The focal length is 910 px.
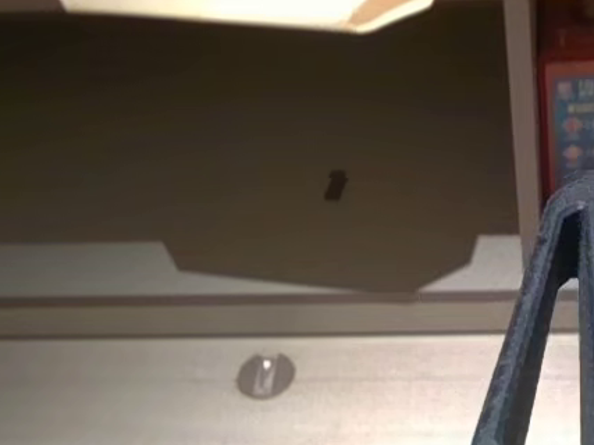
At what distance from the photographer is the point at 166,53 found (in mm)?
1264

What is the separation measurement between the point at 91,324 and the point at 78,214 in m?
0.129

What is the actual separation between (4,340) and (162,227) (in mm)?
209

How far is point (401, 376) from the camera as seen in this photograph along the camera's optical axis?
933mm

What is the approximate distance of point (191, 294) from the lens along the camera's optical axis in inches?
38.72

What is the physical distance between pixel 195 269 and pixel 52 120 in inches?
13.19

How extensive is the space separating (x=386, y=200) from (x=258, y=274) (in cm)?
15.8

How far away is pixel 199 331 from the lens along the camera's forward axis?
1020 millimetres

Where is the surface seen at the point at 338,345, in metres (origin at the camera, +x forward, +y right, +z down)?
(0.978, 0.047, 0.129)

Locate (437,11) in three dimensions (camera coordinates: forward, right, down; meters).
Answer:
(1.208, 0.188, -0.282)

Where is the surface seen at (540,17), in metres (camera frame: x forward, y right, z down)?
(0.847, 0.231, -0.198)

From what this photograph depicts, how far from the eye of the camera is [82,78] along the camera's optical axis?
4.155 ft

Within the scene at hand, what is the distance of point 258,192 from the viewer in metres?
1.058

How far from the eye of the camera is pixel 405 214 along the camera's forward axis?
984mm

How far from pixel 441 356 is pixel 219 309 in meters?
0.234

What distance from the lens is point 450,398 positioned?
2.961 ft

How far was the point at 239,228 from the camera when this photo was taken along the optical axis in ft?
3.373

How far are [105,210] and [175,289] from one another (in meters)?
0.157
